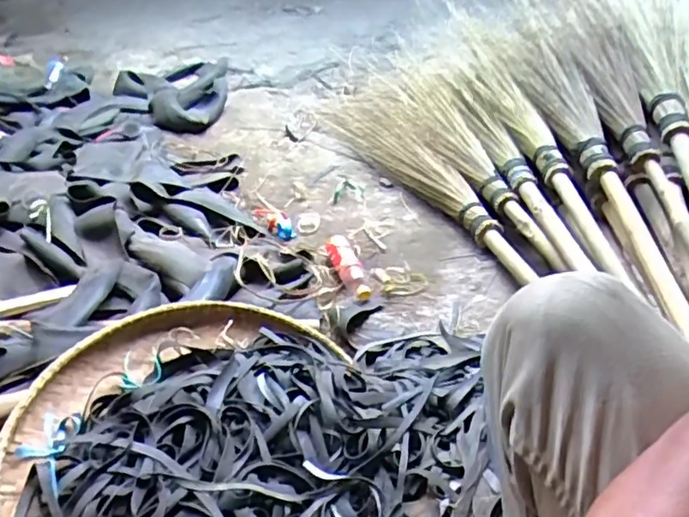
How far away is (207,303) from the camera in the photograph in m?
1.01

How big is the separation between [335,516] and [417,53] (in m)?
1.32

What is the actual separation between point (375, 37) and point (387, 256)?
82.3cm

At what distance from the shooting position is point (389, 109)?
1.59 m

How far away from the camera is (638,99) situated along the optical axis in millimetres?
1362

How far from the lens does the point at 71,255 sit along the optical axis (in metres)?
1.14

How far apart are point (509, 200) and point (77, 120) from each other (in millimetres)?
1137

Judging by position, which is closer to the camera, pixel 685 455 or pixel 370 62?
pixel 685 455

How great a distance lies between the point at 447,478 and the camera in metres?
0.80

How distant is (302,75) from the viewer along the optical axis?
5.983 feet

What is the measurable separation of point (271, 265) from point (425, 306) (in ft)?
1.06

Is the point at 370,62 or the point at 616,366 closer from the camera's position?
the point at 616,366

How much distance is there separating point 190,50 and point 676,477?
2.06 metres

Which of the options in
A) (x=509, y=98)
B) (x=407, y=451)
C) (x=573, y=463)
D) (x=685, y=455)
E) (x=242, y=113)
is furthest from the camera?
(x=242, y=113)

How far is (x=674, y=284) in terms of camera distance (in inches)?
42.16

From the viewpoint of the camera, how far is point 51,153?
1.38 metres

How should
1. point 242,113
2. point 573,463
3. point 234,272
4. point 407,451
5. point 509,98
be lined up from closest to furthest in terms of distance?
point 573,463 → point 407,451 → point 234,272 → point 509,98 → point 242,113

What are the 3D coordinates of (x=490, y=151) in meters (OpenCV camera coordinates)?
(0.350, -0.256, 1.426)

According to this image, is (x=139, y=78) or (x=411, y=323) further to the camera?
(x=139, y=78)

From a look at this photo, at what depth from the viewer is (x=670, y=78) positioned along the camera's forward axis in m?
1.34

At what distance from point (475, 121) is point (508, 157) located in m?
0.13

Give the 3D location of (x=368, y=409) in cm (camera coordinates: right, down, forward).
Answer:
(3.6, 22.4, 88.1)

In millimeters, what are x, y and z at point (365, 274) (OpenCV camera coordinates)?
(44, 34, 1257)
